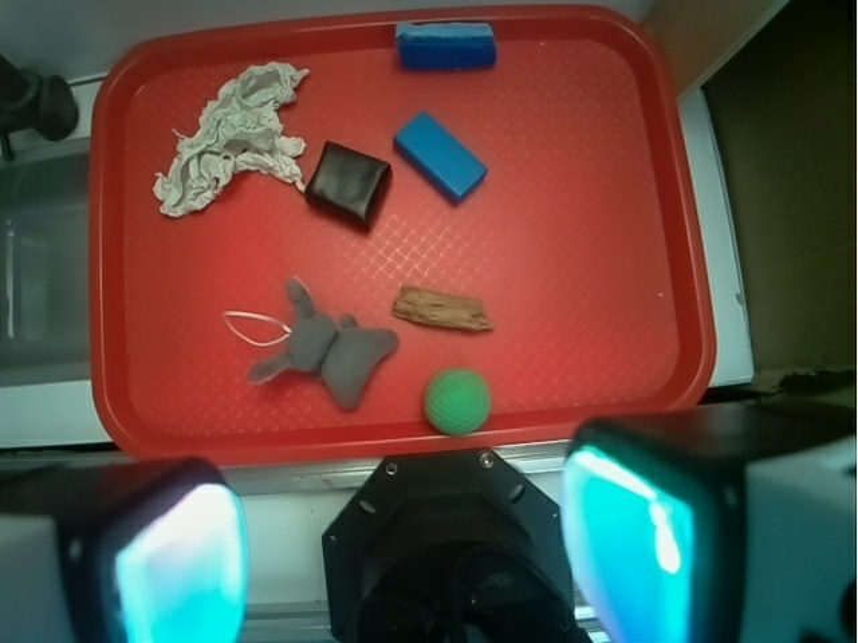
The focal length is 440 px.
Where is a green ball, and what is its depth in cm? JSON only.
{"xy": [459, 402], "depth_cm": 26.4}
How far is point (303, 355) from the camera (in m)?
0.261
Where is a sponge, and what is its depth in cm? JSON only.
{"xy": [445, 44], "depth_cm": 29.0}
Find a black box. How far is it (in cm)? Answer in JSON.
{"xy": [350, 186], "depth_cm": 28.0}
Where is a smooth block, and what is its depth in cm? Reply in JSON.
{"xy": [440, 156], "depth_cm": 29.1}
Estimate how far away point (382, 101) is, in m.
0.311
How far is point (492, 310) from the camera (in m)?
0.300
